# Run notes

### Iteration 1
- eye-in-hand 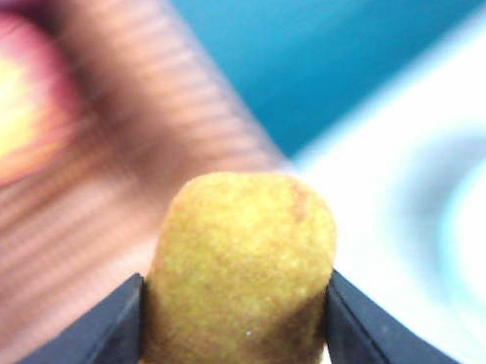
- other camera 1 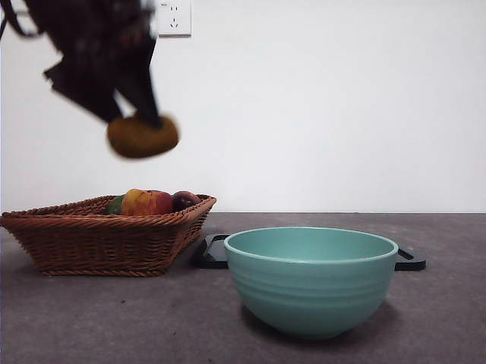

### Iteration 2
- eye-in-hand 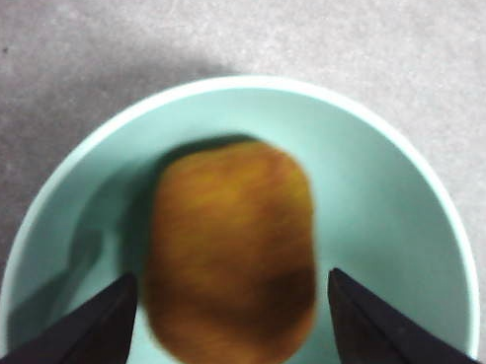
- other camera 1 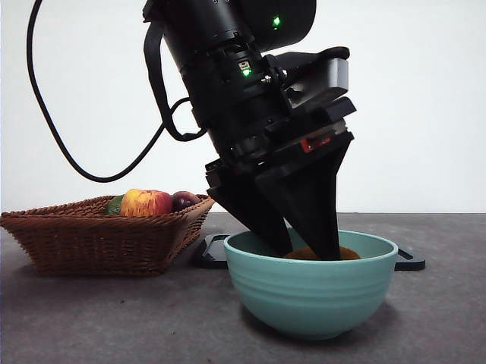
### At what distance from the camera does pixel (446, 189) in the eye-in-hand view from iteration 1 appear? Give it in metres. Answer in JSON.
{"value_m": 0.292}

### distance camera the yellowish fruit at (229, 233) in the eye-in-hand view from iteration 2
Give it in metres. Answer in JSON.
{"value_m": 0.120}

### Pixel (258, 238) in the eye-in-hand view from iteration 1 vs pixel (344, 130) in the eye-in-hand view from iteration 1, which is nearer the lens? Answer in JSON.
{"value": "pixel (258, 238) in the eye-in-hand view from iteration 1"}

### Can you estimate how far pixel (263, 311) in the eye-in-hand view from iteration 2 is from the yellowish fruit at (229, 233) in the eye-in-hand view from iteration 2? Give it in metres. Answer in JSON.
{"value_m": 0.023}

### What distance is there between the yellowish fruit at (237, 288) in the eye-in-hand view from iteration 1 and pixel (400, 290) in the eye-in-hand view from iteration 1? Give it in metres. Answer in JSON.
{"value_m": 0.206}

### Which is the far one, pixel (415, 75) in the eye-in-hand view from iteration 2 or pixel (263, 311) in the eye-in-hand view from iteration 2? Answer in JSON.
{"value": "pixel (415, 75) in the eye-in-hand view from iteration 2"}

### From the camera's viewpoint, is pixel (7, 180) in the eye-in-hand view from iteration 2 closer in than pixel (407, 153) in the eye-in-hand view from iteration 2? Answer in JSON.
{"value": false}

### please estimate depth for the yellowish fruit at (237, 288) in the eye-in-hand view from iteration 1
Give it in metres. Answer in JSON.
{"value_m": 0.101}

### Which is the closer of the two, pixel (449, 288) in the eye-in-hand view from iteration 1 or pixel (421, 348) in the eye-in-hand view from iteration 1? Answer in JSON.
{"value": "pixel (421, 348) in the eye-in-hand view from iteration 1"}

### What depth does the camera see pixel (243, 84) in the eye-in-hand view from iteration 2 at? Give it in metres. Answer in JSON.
{"value_m": 0.115}

